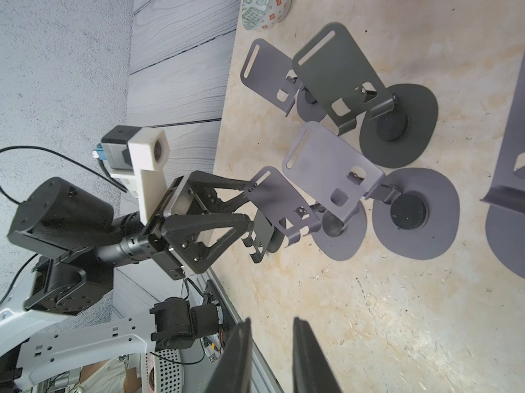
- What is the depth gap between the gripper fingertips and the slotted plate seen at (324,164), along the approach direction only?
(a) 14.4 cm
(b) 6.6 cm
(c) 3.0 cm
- a
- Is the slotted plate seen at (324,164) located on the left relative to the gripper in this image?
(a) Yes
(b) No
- b
